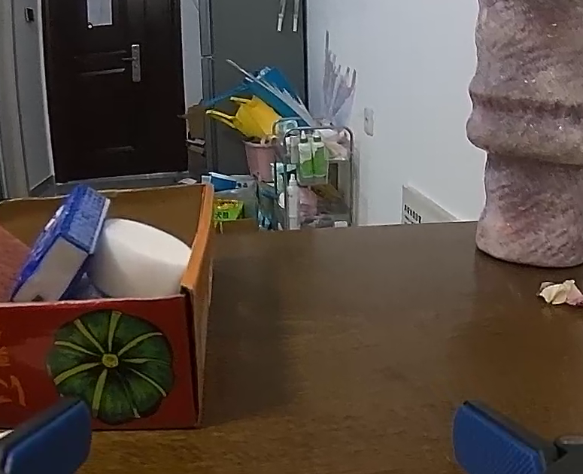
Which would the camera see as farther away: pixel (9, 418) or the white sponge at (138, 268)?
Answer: white sponge at (138, 268)
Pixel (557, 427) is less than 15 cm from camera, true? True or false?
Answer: False
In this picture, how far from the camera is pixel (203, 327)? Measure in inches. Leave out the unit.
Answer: 11.4
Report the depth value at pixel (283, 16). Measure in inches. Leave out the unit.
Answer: 110.5
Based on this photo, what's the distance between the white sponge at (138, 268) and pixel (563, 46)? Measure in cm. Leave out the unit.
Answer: 34.8
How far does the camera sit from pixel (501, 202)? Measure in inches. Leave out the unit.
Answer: 18.1
